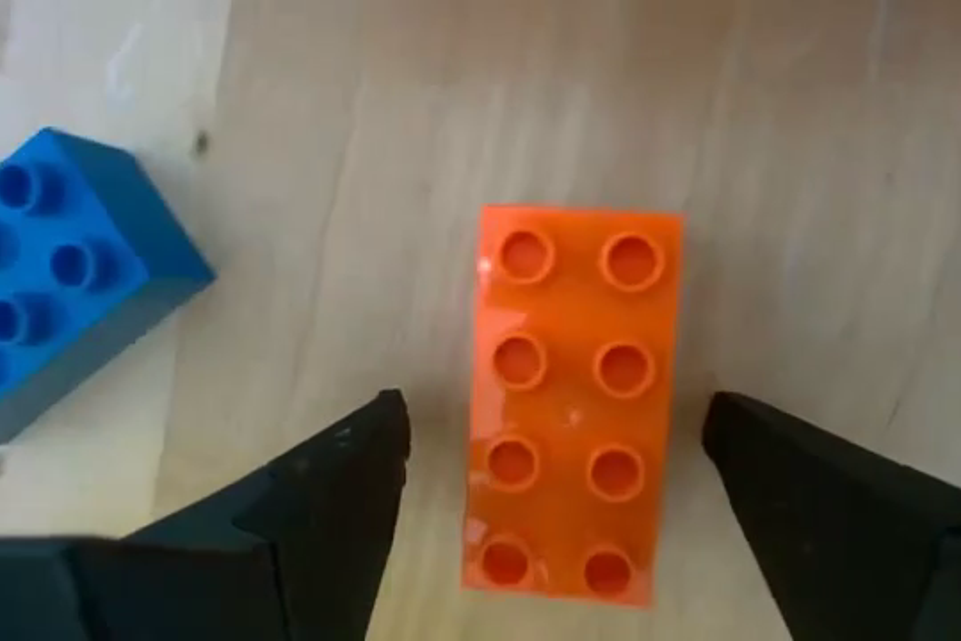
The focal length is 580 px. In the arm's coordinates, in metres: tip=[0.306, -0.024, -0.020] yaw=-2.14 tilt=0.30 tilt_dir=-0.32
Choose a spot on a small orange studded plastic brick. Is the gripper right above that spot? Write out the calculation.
Small orange studded plastic brick: at (572, 396)
Spot straight below the gripper: (563, 427)
Offset right in the image ≈ 0.001 m
Offset up in the image ≈ 0.011 m
Image right, in the arm's axes = (cos(yaw), sin(yaw)) = (cos(-2.14), sin(-2.14)) = (-0.539, -0.842)
Image up, in the arm's axes = (-sin(yaw), cos(yaw)) = (0.842, -0.539)
Move = offset right × image right + offset up × image up = 0.001 × (-0.539, -0.842) + 0.011 × (0.842, -0.539) = (0.009, -0.007) m
Target = tip + move = (0.306, -0.024) + (0.009, -0.007) = (0.315, -0.031) m
Length of the move = √(0.009² + (-0.007)²) = 0.011 m
Lined up (within 0.02 m)? 0.011 < 0.02, so yes
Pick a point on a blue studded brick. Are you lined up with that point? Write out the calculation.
Blue studded brick: at (34, 276)
Spot straight below the gripper: (563, 427)
Offset right in the image ≈ -0.085 m
Offset up in the image ≈ 0.029 m
Image right, in the arm's axes = (cos(yaw), sin(yaw)) = (cos(-2.14), sin(-2.14)) = (-0.539, -0.842)
Image up, in the arm's axes = (-sin(yaw), cos(yaw)) = (0.842, -0.539)
Move = offset right × image right + offset up × image up = -0.085 × (-0.539, -0.842) + 0.029 × (0.842, -0.539) = (0.070, 0.056) m
Target = tip + move = (0.306, -0.024) + (0.070, 0.056) = (0.376, 0.032) m
Length of the move = √(0.070² + 0.056²) = 0.090 m
Lined up (within 0.02 m)? 0.090 ≥ 0.02, so no
